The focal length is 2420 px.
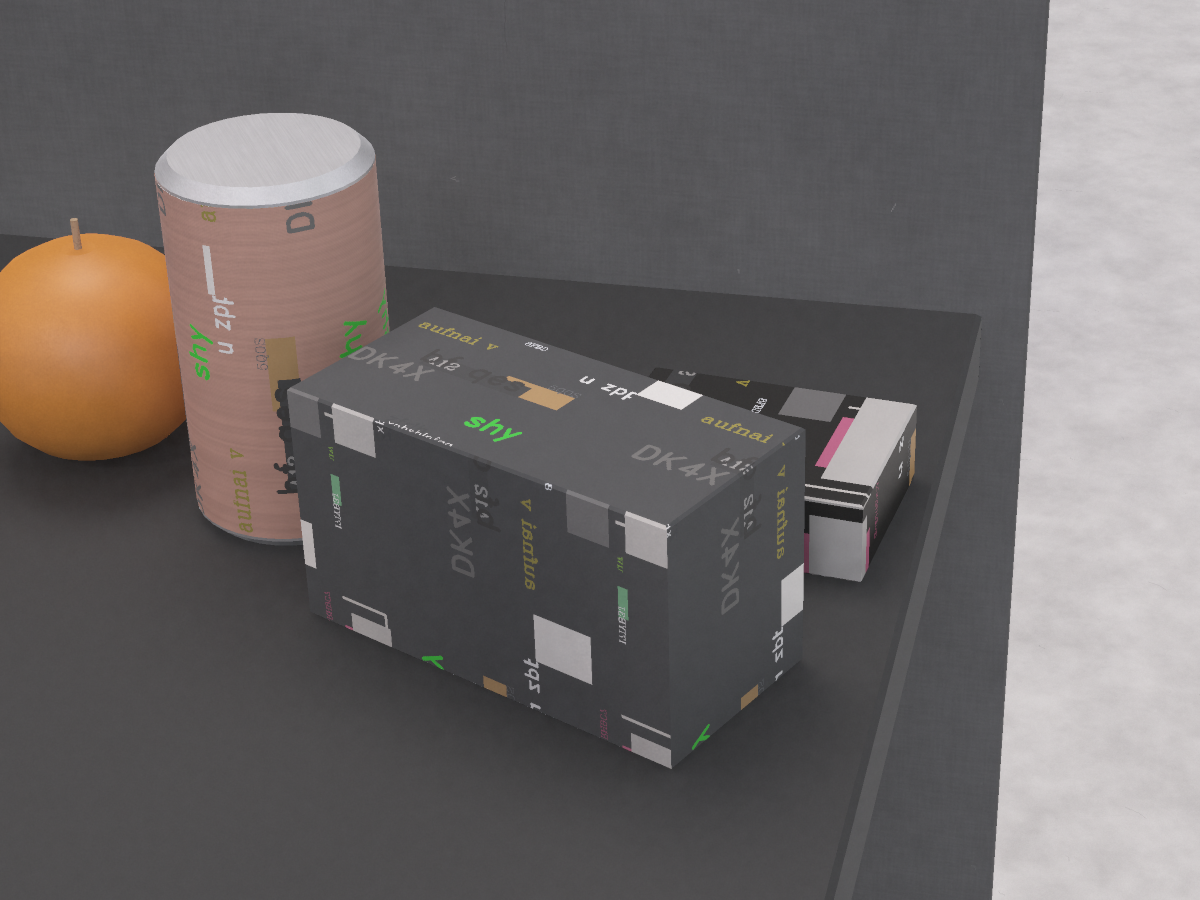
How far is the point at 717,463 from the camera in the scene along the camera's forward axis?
643mm

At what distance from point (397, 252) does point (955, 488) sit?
0.852ft

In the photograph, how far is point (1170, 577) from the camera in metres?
2.161

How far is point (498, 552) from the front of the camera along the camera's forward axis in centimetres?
66.0

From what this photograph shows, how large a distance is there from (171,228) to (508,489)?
14.6 centimetres

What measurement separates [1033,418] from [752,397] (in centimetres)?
168.9

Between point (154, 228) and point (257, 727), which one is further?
point (154, 228)

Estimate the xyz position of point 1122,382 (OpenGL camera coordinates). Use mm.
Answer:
(536, 69, -2483)

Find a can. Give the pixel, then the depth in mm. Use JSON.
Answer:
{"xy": [265, 295], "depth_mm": 712}

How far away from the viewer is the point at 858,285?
995 millimetres

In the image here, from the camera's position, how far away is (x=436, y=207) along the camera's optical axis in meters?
1.026

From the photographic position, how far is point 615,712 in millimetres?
657

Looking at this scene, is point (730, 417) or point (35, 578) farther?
point (35, 578)

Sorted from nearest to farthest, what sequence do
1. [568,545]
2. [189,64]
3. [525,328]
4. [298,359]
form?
[568,545]
[298,359]
[525,328]
[189,64]

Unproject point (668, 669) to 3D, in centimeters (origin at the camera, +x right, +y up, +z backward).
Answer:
(1.8, -5.8, -63.7)

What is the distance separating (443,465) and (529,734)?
79mm

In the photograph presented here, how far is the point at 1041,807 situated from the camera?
188.2 cm

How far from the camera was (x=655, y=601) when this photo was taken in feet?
2.063
